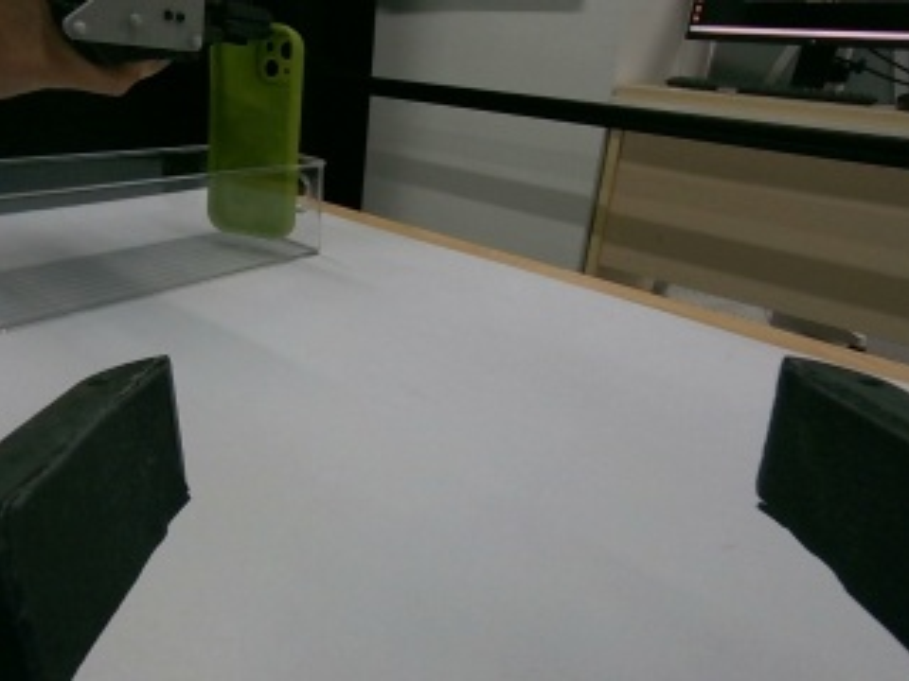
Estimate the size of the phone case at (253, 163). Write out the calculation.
Real size ≈ 14.0 cm
Endpoints: (252, 233), (257, 40)
Size in pixels = √((257 − 252)² + (233 − 40)²) = 193 px
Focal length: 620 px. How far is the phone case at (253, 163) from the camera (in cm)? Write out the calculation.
Depth = focal length × real size ÷ size in pixels = 620 × 14.0 ÷ 193 = 45.0 cm
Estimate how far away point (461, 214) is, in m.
1.731
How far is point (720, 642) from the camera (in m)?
0.186
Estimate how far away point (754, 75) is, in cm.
186.7
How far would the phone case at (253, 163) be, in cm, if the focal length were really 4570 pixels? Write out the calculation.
Depth = focal length × real size ÷ size in pixels = 4570 × 14.0 ÷ 193 = 331.5 cm
